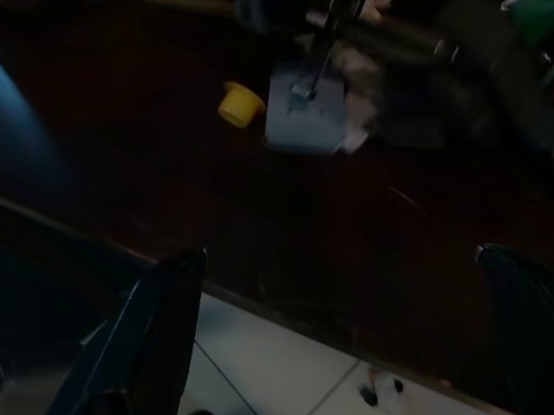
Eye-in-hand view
Operator: does point (366, 108) sit further than 0.33 m away from the lens
Robot: no
Operator: Where along the depth axis is point (472, 110), counting from the camera? Roughly is fine.
Robot: 0.20 m
Operator: Quick sanity check: point (15, 78) more than 0.18 m out from the camera?
Robot: yes
Operator: How far does point (246, 288) lie from the point of view of this shot? Roughly is fine.
Robot: 0.23 m
Operator: i need the depth for point (492, 65)
Roughly is fine.
Robot: 0.19 m
